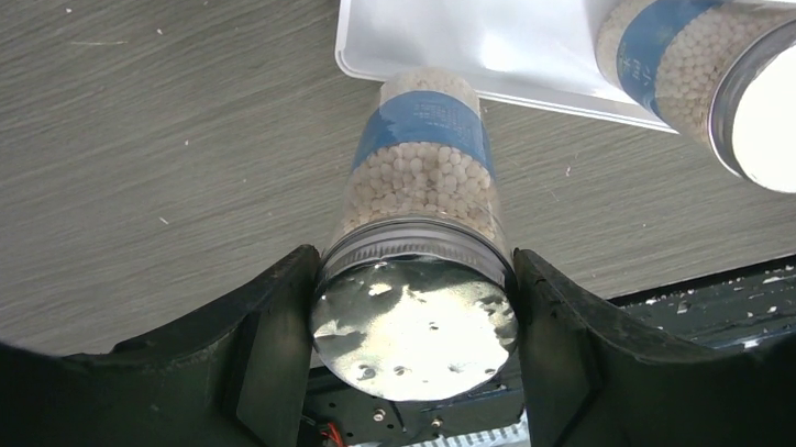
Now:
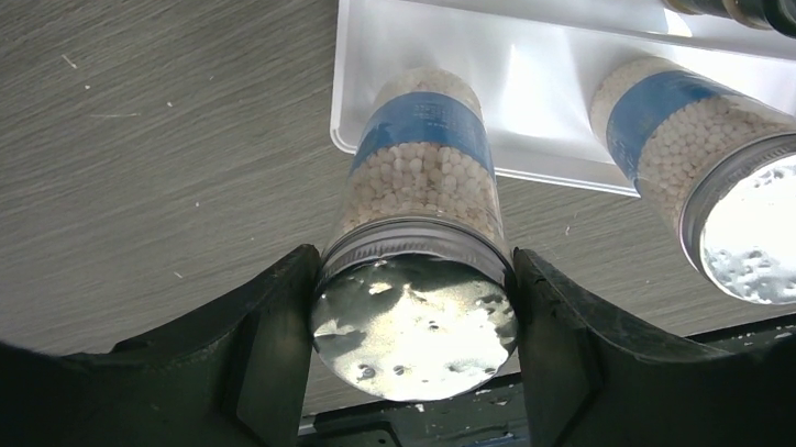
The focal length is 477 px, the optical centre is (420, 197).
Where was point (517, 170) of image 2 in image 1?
[526, 99]
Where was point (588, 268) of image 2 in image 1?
[587, 211]
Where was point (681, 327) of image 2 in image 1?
[674, 272]
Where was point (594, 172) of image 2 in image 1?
[601, 105]
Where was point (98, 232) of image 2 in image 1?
[78, 173]
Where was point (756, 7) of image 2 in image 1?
out of view
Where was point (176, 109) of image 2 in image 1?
[166, 37]
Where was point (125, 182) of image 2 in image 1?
[109, 118]
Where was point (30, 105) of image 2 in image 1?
[3, 30]
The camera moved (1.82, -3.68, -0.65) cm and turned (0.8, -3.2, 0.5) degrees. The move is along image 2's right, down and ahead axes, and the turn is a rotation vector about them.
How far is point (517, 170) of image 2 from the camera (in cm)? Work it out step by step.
In image 1: (526, 99)
Lens distortion: small
Corrected for the turn = (526, 99) rotated by (-0.8, 3.2, -0.5) degrees = (553, 104)
Parallax in y = 104 - 170 = -66 px
Pixels from centre = 104 - 197 = -93 px
Depth = (focal length * move down - pixels from centre * move ahead) / parallax = (477 * (-3.68) - (-93) * (-0.65)) / (-66) = (-1755.36 - 60.45) / (-66) = -1815.81 / (-66) = 27.5 cm
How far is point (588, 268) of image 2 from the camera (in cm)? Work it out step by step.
In image 1: (587, 211)
Lens distortion: small
Corrected for the turn = (587, 211) rotated by (-0.8, 3.2, -0.5) degrees = (618, 216)
Parallax in y = 216 - 268 = -52 px
Pixels from centre = 216 - 197 = 19 px
Depth = (focal length * move down - pixels from centre * move ahead) / parallax = (477 * (-3.68) - 19 * (-0.65)) / (-52) = (-1755.36 - (-12.35)) / (-52) = -1743.01 / (-52) = 33.5 cm
